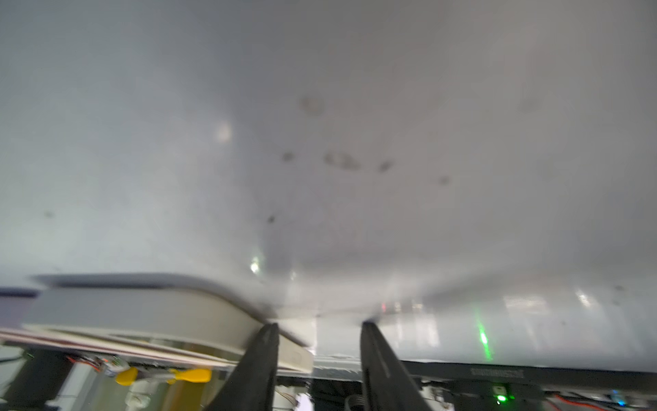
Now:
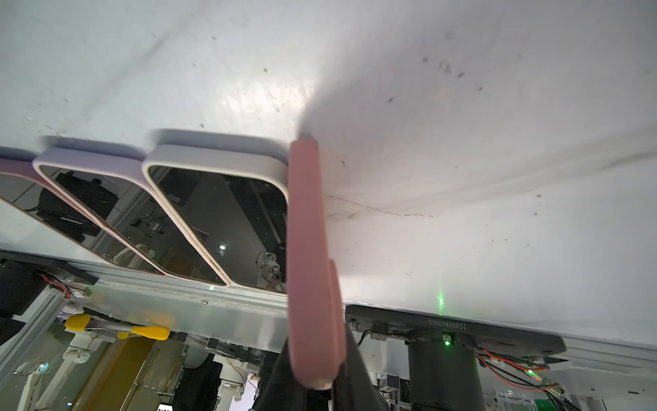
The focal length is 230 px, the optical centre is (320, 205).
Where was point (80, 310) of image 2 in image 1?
[126, 367]
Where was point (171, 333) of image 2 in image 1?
[213, 373]
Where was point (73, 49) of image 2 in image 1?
out of view
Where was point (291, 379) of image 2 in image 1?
on the gripper
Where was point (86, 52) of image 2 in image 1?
out of view
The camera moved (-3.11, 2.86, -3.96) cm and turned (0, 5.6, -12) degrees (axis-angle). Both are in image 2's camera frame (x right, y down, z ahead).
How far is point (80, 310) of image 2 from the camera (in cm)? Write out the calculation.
In image 1: (126, 367)
Lens distortion: small, but non-square pixels can throw off triangulation
Depth ≈ 66.3 cm
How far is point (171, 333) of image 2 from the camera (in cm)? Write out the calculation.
In image 1: (213, 373)
Lens distortion: small, but non-square pixels can throw off triangulation
Depth ≈ 73.2 cm
